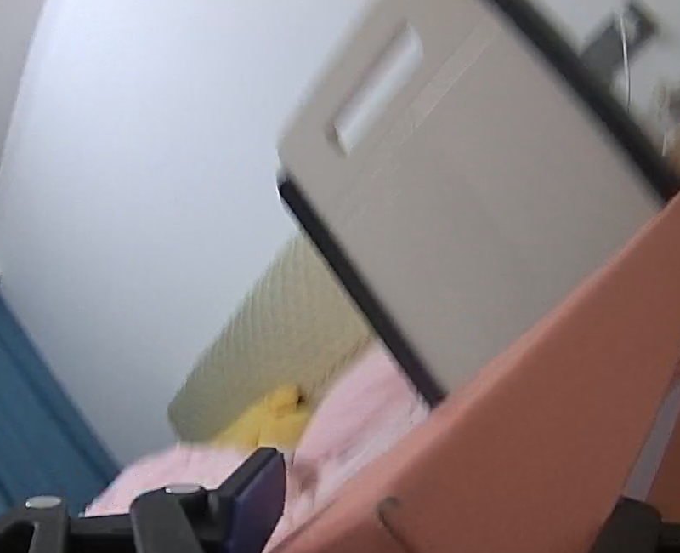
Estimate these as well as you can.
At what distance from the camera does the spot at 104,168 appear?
Roughly 229 cm
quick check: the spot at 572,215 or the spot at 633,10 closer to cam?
The spot at 572,215
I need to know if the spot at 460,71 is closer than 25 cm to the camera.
Nope
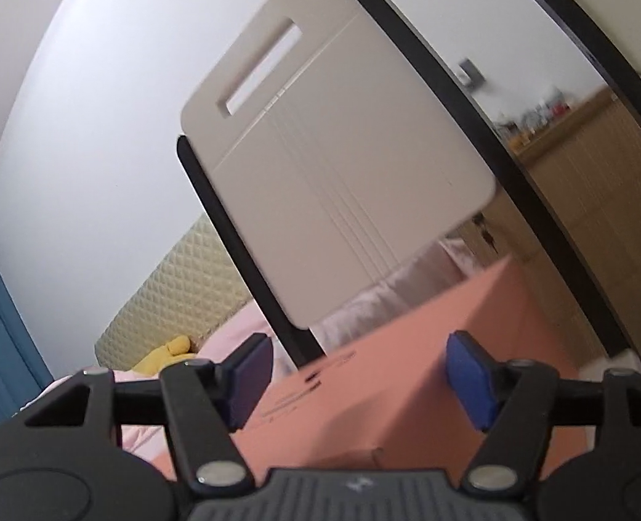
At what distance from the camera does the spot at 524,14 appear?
Roughly 102 cm
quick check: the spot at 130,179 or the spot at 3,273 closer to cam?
The spot at 130,179
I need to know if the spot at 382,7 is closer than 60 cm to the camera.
Yep
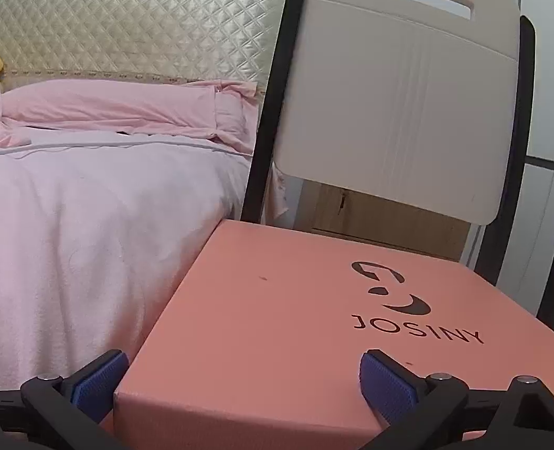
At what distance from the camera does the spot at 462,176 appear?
Roughly 45 cm
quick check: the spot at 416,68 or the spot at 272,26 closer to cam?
The spot at 416,68
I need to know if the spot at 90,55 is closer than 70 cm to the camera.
Nope
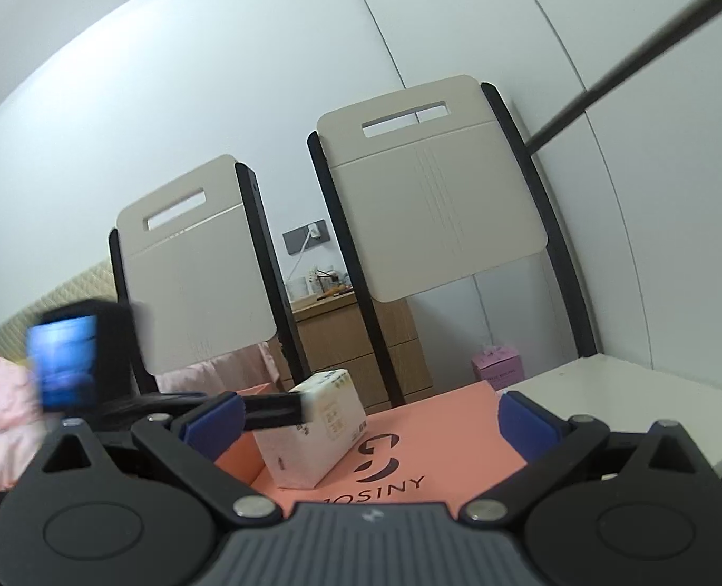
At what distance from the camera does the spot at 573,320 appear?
Roughly 57 cm
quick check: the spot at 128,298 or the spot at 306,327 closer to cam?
The spot at 128,298
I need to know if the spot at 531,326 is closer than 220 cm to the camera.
Yep
